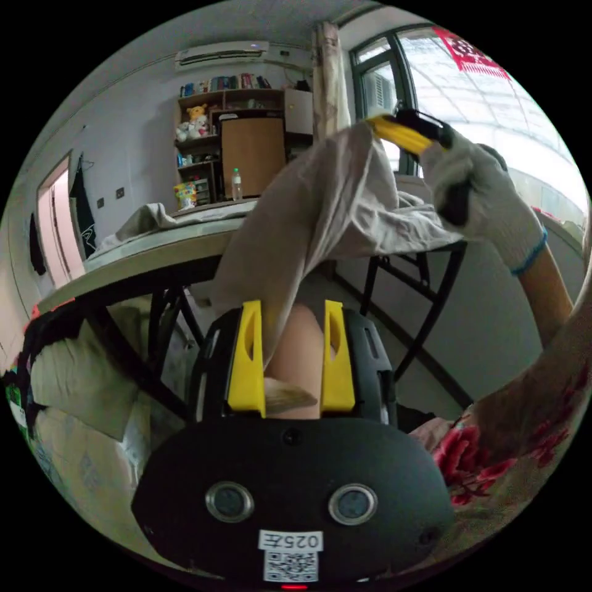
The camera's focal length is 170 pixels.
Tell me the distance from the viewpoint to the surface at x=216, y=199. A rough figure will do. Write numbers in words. One hundred twenty-six centimetres.
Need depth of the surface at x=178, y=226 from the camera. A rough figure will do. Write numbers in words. Thirty centimetres.
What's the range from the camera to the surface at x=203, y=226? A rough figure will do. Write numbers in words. Twenty-seven centimetres.
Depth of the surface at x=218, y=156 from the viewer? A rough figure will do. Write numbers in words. One hundred five centimetres.
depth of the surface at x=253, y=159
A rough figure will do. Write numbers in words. One hundred nine centimetres.
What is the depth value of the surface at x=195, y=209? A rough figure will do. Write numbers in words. One hundred two centimetres.
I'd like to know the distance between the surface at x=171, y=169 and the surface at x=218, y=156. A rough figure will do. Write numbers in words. Fifty-three centimetres.
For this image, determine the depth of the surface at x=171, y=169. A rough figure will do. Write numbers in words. One hundred eight centimetres.
